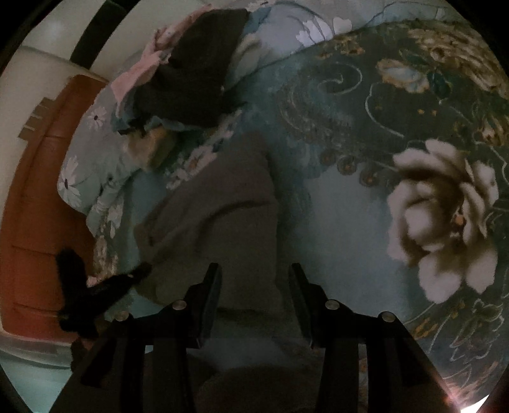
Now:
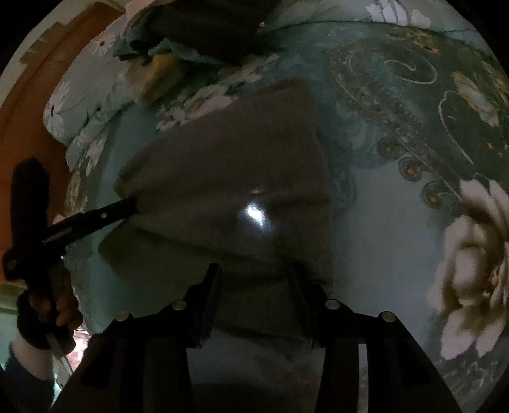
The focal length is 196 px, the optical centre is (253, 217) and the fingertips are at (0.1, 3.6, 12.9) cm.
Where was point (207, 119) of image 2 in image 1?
[202, 173]
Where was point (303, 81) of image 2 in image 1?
[260, 128]
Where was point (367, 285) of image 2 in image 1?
[336, 263]
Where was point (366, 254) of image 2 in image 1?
[328, 239]
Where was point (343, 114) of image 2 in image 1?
[292, 145]
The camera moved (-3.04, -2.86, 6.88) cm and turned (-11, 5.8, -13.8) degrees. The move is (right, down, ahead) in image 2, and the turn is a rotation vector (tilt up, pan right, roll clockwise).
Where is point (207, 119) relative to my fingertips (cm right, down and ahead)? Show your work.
Match in image 1: (202, 173)
Lens distortion: too large to triangulate
Depth ≈ 14.5 cm
Right of the camera ≈ -3.8 cm
Down from the camera ≈ -8.2 cm
Offset = (right, down, depth) - fingertips = (-3.8, -8.2, 14.5) - (0.1, 3.6, 12.9) = (-3.9, -11.8, 1.6) cm
Would closing now pinch that exact spot? no
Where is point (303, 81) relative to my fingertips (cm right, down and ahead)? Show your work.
Match in image 1: (260, 128)
Lens distortion: too large to triangulate
Depth ≈ 13.5 cm
Right of the camera ≈ 4.3 cm
Down from the camera ≈ -11.8 cm
Offset = (right, down, depth) - fingertips = (4.3, -11.8, 13.5) - (0.1, 3.6, 12.9) = (4.2, -15.4, 0.6) cm
Would closing now pinch that exact spot? no
